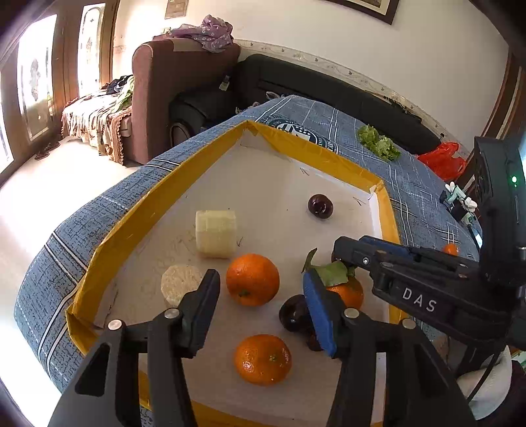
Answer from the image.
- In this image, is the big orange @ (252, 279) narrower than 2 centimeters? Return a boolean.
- False
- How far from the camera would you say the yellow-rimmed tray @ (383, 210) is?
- ~23 centimeters
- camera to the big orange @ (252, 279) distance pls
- ~12 centimeters
